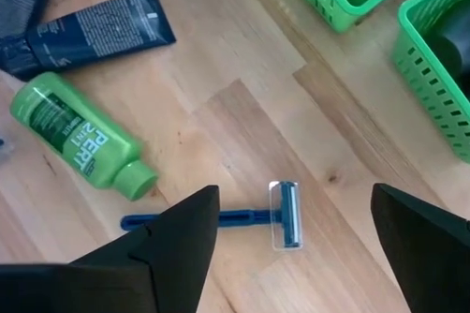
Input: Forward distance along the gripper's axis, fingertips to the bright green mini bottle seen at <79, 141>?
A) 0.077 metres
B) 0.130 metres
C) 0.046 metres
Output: A) 0.077 metres
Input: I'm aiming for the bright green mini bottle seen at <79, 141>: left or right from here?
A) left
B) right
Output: A) left
